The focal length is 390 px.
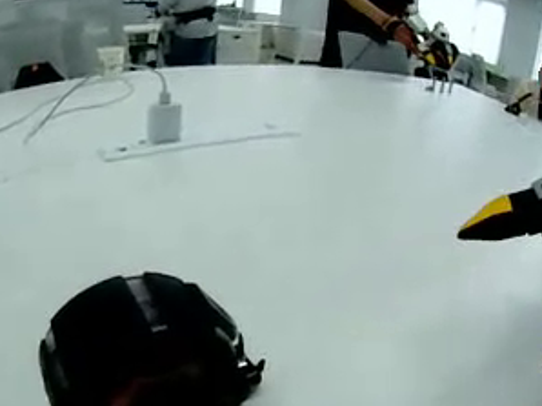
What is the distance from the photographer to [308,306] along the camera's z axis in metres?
0.274

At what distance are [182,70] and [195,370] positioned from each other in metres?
1.062

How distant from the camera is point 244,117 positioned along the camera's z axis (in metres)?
0.678

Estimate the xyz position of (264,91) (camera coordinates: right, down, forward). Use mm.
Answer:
(-12, -263, 886)

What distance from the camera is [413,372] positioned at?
0.227 metres

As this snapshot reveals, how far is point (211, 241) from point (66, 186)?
199mm

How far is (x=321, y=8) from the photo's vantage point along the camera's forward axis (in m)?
5.679

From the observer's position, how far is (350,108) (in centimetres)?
85.0

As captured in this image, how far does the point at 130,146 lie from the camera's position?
0.509 meters

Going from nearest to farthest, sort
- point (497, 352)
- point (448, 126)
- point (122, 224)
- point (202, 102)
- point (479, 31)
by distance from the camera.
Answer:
point (497, 352) < point (122, 224) < point (202, 102) < point (448, 126) < point (479, 31)

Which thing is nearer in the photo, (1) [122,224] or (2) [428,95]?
(1) [122,224]

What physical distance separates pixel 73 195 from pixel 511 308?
1.499 ft

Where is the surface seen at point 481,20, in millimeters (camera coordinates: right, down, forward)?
(3150, -2803, 4685)

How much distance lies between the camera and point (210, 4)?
260.5 cm

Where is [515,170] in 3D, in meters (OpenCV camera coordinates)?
(0.510, -0.084, 0.686)

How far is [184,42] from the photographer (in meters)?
2.654

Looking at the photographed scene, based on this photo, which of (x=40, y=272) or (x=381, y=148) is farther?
(x=381, y=148)

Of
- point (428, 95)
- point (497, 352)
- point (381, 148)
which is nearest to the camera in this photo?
point (497, 352)

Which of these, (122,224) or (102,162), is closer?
(122,224)

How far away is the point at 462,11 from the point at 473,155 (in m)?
5.721

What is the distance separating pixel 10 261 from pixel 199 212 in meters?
0.186

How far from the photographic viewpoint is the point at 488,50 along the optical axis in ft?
15.373

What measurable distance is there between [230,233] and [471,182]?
0.422 metres
